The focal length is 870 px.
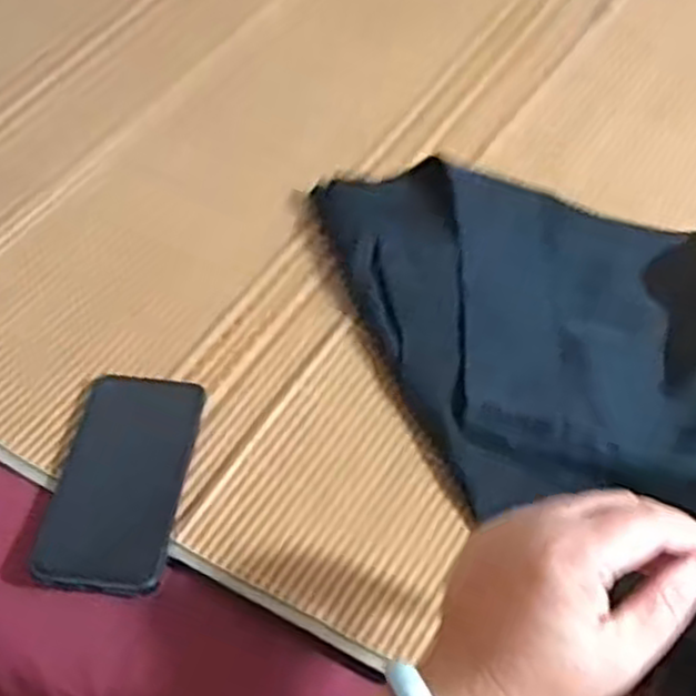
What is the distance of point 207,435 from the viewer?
0.57m

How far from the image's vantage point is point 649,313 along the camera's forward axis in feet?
2.13

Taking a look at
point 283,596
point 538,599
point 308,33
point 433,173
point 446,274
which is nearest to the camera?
point 538,599

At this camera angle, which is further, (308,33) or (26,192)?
(308,33)

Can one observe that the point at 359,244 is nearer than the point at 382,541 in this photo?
No

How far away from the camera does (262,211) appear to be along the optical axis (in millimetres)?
719

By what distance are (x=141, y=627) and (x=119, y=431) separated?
130mm

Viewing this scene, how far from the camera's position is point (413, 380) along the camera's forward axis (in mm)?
599

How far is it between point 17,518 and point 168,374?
145 mm

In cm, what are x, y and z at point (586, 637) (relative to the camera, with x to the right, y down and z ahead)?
(9.4, 11.4, 32.8)

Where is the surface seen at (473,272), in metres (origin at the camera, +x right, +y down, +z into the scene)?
(0.091, -0.050, 0.666)

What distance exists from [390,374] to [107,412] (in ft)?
0.64

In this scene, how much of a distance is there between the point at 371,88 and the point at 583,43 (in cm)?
22.0

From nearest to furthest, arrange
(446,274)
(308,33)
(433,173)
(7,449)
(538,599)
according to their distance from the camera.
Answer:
(538,599), (7,449), (446,274), (433,173), (308,33)

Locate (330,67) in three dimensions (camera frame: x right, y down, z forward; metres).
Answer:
(-0.018, -0.240, 0.847)

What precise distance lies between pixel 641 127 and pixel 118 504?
1.885 ft

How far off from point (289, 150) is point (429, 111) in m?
0.13

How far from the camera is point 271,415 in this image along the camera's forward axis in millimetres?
589

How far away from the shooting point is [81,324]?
65.1cm

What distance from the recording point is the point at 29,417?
1.909 feet

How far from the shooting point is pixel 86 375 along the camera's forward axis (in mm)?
608

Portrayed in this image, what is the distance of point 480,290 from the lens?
2.162 feet

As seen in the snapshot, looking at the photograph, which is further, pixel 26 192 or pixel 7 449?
pixel 26 192
